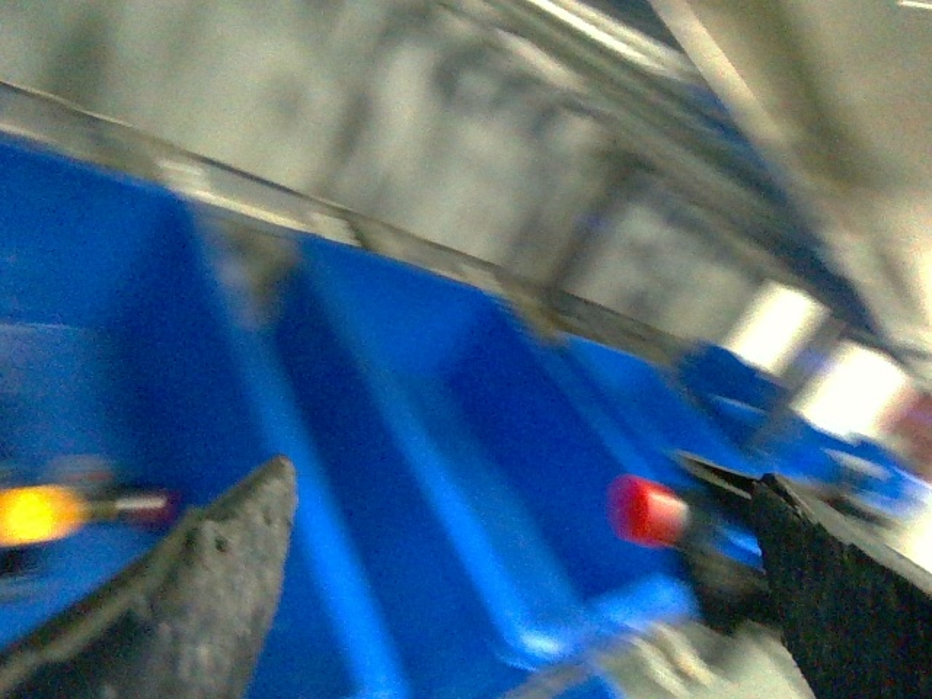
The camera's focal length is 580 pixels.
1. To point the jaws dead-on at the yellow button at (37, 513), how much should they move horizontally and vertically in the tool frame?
You'd go 268 millimeters left and 186 millimeters down.
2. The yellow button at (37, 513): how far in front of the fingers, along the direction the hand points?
Something like 178 millimeters.
